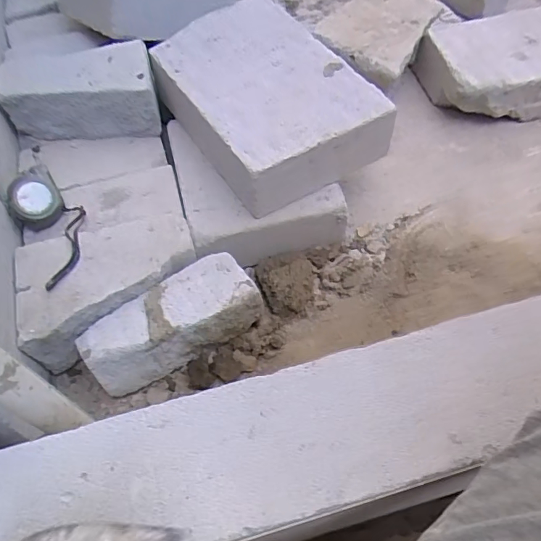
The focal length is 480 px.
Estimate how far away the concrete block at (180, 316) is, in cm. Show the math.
Edges: (89, 370), (251, 279)
Actual span ≈ 21.2 cm
Span in pixels = sqrt((251 - 89)^2 + (370 - 279)^2) = 186 px
Depth = focal length * actual span / span in pixels = 480 * 21.2 / 186 = 54.7 cm
